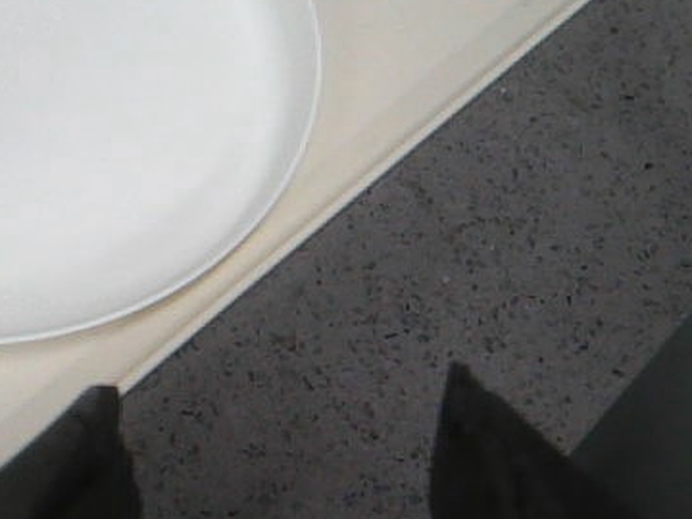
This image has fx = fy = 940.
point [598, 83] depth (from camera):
31.8 centimeters
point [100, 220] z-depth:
26.8 centimeters
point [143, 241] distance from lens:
26.7 centimeters
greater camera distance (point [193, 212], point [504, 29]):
Point [504, 29]
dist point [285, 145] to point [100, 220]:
5.9 centimeters
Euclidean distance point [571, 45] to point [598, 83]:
1.7 centimeters
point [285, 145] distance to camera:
28.1 centimeters
